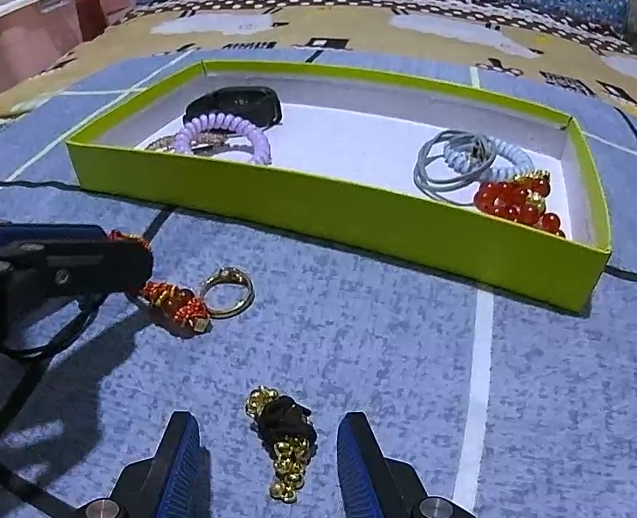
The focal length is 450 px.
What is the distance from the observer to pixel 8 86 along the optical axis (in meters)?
0.87

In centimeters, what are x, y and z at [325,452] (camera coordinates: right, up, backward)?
(0.3, -5.8, -12.5)

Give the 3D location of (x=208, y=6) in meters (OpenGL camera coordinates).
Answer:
(-0.284, 0.729, -1.091)

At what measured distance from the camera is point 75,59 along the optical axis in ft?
2.60

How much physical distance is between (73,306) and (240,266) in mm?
75

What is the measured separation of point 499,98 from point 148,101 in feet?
0.78

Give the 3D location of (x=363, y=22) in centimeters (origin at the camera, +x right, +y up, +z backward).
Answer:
(11.1, 52.3, -88.1)

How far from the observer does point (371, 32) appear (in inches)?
31.75

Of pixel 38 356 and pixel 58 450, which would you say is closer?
pixel 58 450

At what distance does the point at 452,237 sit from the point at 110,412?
14.2 cm

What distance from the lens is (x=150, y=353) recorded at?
152 millimetres

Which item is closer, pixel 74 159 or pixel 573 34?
pixel 74 159

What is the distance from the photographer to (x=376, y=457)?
93mm

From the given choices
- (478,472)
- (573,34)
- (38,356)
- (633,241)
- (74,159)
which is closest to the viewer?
(478,472)

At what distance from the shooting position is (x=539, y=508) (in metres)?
0.11

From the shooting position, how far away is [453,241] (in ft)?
0.56

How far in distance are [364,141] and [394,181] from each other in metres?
0.05

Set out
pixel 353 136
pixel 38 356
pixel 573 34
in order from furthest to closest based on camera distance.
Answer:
pixel 573 34, pixel 353 136, pixel 38 356

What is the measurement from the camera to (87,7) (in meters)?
1.14

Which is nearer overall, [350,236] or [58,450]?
[58,450]

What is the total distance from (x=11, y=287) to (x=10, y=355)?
0.258 feet

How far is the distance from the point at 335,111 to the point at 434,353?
0.21 meters

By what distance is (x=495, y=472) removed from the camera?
11.8cm
